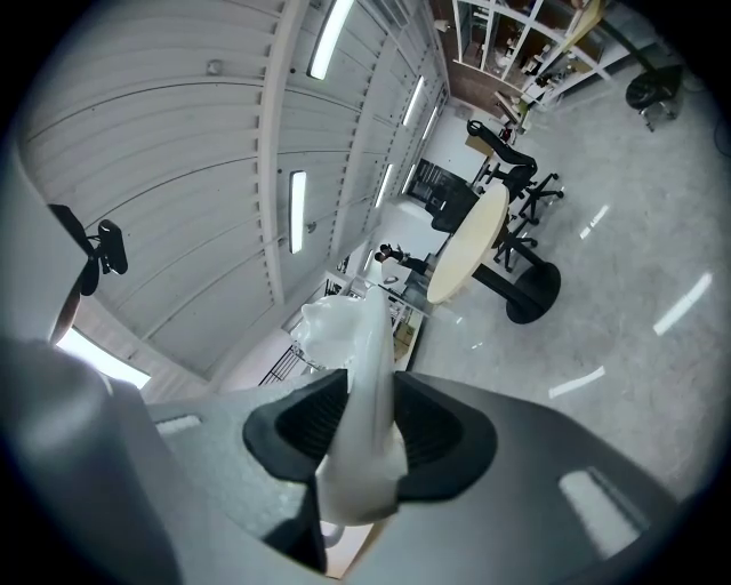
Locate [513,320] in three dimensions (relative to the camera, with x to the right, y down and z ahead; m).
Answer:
(0.924, 0.211, 0.925)

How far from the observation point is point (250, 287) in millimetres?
1864

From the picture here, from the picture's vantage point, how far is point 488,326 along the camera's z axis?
118.2cm

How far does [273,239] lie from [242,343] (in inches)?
60.32

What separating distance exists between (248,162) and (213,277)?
1060 millimetres

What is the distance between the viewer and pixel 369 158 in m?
2.674

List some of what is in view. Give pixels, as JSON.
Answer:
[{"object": "soap dish", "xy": [360, 366]}]

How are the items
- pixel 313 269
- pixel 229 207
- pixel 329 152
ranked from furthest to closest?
pixel 313 269 > pixel 329 152 > pixel 229 207

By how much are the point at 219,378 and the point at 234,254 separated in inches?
66.63

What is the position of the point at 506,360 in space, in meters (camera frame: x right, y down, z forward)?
(0.802, 0.429, 0.823)

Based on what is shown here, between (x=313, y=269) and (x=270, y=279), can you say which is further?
(x=313, y=269)

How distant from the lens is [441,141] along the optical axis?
12.957ft

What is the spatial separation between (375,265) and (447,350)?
3.623 meters

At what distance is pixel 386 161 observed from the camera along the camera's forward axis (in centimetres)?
330.8

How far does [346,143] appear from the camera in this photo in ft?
6.382

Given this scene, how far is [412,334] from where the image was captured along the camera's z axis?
2536 millimetres

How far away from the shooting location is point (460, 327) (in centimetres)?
161.4

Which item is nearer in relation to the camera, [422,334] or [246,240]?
[246,240]
